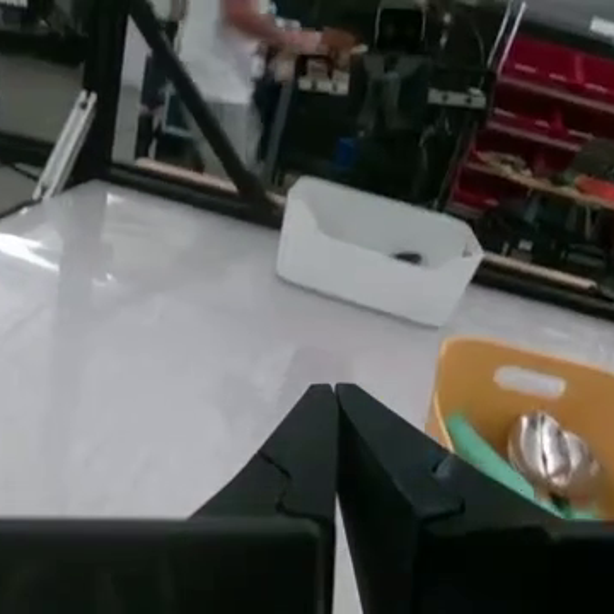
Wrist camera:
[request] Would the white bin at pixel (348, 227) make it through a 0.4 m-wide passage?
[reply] yes
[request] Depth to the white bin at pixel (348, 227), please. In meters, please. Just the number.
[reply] 0.634
